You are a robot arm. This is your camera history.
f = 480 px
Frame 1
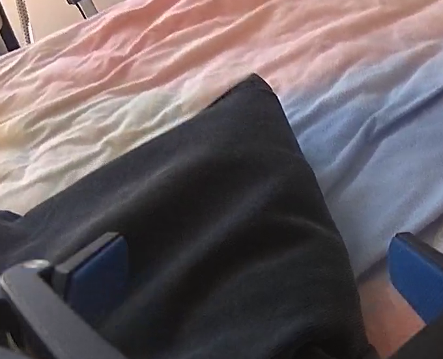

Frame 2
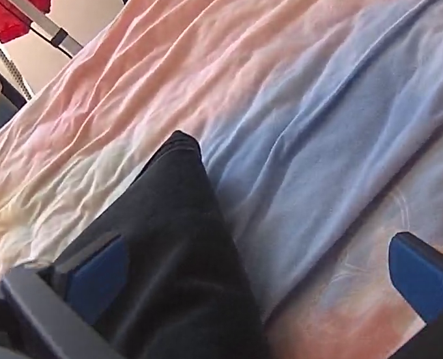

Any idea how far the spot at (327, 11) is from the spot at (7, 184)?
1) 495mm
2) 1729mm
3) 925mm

1

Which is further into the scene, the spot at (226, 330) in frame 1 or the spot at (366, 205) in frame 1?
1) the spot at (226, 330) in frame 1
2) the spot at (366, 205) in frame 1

2

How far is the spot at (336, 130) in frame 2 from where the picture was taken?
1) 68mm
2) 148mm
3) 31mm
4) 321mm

4

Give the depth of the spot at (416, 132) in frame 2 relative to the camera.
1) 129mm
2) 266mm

2

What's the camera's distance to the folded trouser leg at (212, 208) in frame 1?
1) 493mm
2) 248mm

2

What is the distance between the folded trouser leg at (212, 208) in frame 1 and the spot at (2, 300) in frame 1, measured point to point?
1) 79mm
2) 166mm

2

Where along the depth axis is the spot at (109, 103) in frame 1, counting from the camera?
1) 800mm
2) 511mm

2

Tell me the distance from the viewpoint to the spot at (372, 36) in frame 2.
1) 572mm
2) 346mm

2

